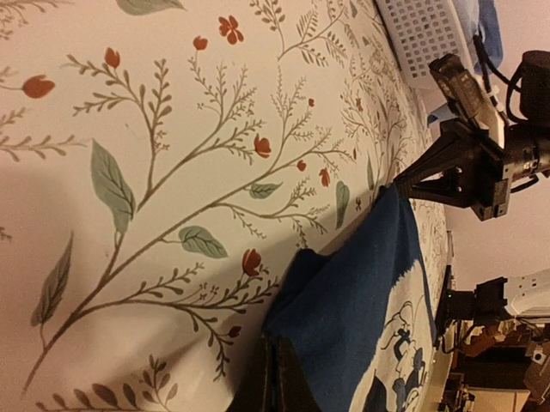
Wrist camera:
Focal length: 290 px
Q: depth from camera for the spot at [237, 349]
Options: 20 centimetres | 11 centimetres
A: 11 centimetres
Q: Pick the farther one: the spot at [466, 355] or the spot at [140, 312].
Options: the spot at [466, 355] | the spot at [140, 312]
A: the spot at [466, 355]
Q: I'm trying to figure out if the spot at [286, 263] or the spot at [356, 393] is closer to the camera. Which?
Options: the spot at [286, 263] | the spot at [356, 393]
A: the spot at [286, 263]
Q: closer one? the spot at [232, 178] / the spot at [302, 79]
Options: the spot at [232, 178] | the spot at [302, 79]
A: the spot at [232, 178]
